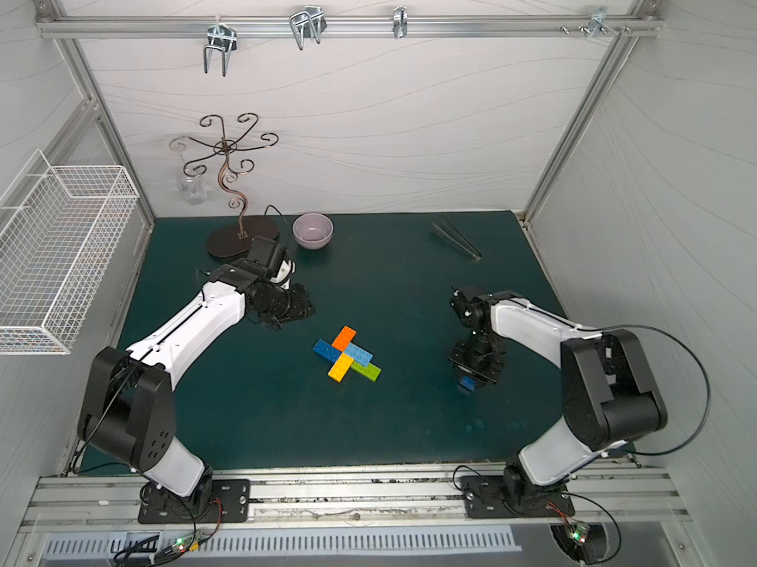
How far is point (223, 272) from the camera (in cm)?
63.2
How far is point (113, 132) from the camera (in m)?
1.00
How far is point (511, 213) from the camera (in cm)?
127.1
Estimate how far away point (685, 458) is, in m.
0.75
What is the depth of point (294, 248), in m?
1.17
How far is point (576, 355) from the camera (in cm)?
48.3
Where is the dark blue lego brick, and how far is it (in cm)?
(321, 347), 94.1 cm
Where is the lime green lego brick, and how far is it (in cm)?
(372, 372), 91.3 cm
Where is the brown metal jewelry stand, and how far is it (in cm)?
(228, 243), 114.3 cm
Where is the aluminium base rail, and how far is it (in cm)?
(437, 497), 77.2 cm
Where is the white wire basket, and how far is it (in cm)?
(70, 225), 77.7 cm
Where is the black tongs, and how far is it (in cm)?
(466, 246), 115.4 cm
